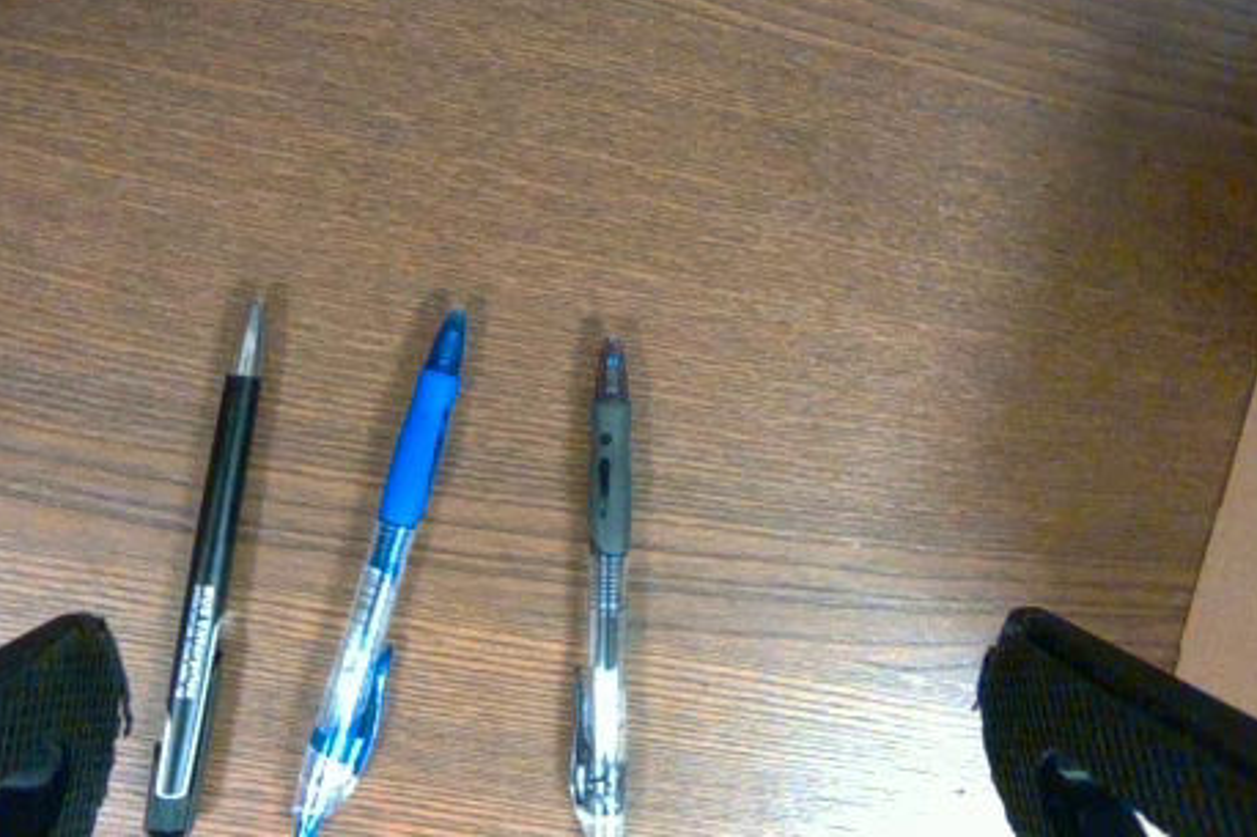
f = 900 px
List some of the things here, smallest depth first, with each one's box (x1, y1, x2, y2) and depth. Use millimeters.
1. black pen: [145, 302, 263, 834]; 222 mm
2. blue pen: [294, 310, 467, 837]; 226 mm
3. dark gray pen: [571, 338, 631, 837]; 233 mm

